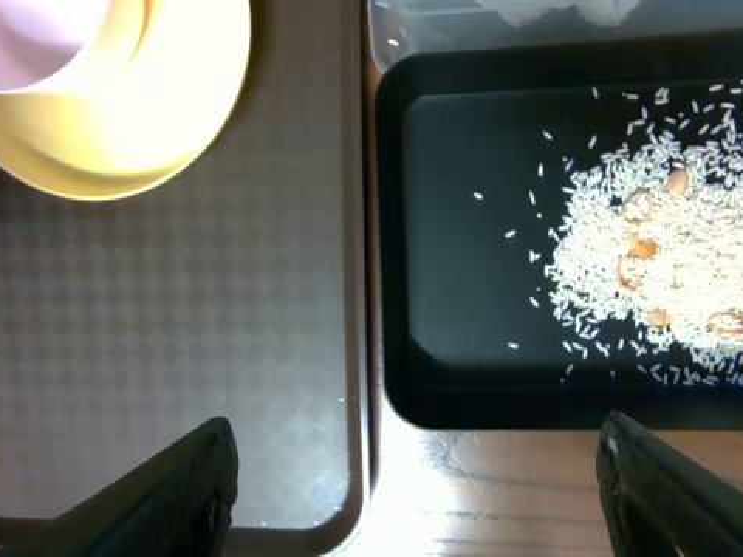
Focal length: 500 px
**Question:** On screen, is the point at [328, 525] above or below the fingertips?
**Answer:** The point at [328, 525] appears below the fingertips in the picture.

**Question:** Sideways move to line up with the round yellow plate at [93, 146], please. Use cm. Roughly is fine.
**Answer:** Looks like 19 cm to the left.

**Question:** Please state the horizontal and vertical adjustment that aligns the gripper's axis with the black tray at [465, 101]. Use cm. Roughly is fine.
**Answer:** The gripper should go 3 cm to the right and 4 cm up.

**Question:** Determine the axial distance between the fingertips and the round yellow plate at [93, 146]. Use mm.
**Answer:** 229 mm along the approach axis.

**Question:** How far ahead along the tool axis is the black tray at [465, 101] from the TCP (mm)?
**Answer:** 222 mm or so.

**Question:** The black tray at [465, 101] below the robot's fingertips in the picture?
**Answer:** No.

